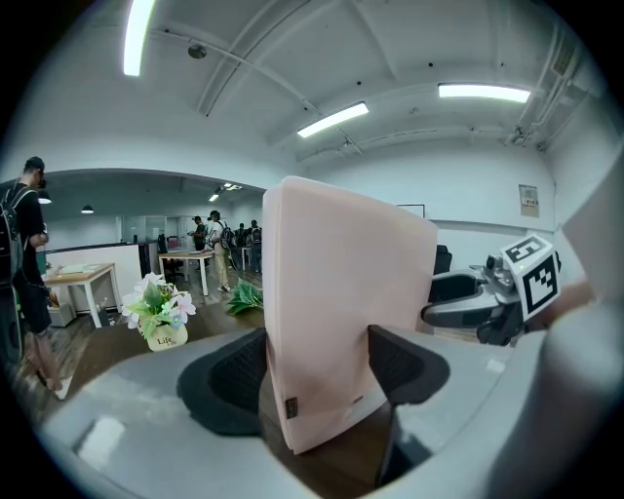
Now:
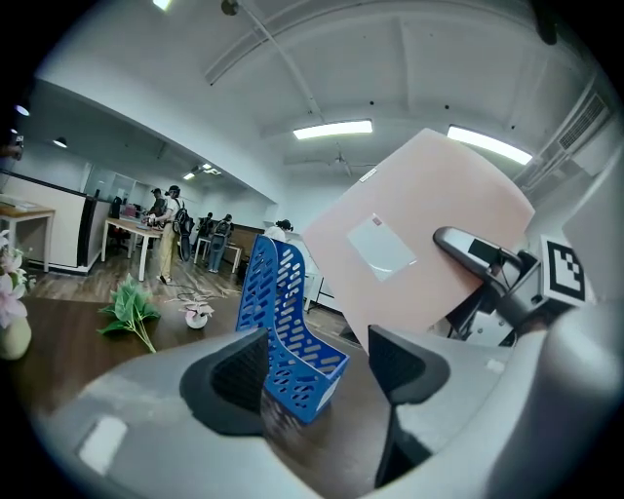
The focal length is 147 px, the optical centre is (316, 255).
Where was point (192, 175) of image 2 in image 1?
[217, 196]
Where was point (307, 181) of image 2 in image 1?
[323, 171]
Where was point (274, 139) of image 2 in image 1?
[282, 143]
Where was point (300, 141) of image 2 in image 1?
[306, 138]
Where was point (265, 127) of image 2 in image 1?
[269, 134]
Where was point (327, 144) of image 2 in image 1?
[330, 132]
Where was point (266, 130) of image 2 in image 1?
[271, 136]
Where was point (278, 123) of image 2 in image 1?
[279, 127]
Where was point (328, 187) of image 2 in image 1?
[343, 171]
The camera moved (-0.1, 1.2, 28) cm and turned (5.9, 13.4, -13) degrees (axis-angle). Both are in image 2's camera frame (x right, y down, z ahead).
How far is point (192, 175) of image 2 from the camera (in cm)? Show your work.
In image 1: (217, 196)
Lens distortion: too large to triangulate
Estimated depth ≈ 384.5 cm
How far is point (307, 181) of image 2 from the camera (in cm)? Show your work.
In image 1: (323, 171)
Lens distortion: too large to triangulate
Estimated depth ≈ 335.5 cm
